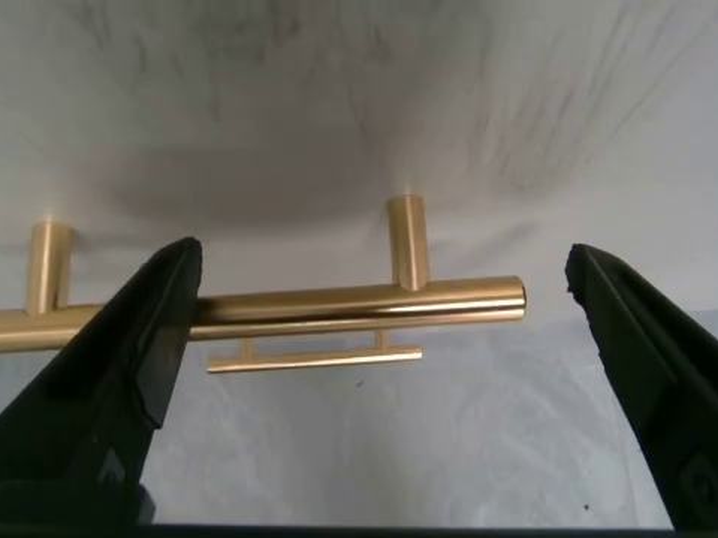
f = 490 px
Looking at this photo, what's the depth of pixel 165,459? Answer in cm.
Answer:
About 48.7 cm.
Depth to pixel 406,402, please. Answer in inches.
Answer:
About 19.3 in.
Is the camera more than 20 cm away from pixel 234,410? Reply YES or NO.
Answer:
YES.
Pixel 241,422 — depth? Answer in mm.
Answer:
About 492 mm.
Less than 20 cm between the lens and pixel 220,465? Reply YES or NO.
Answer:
NO.
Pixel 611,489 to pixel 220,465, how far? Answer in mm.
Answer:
About 378 mm.
